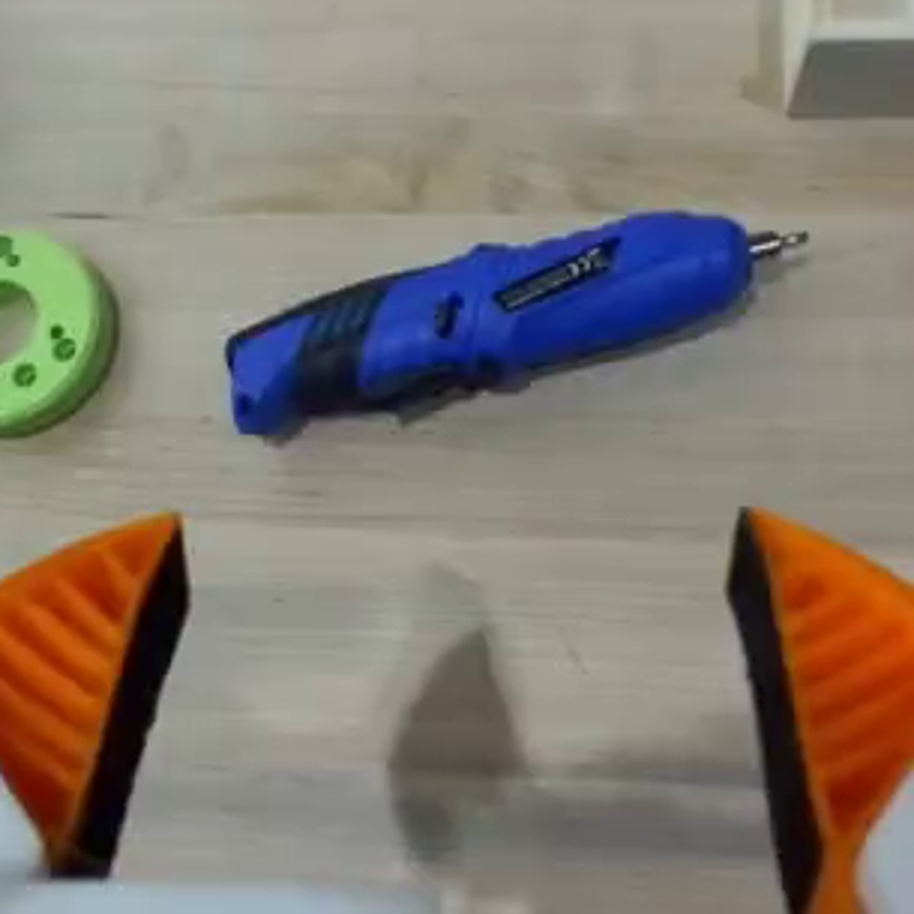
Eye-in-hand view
The physical width of the bright blue pen-shaped electric screwdriver comes out to 4.8 centimeters.
In this image, the depth of the lime-green disc at (13, 394) is roughly 44.3 centimeters.
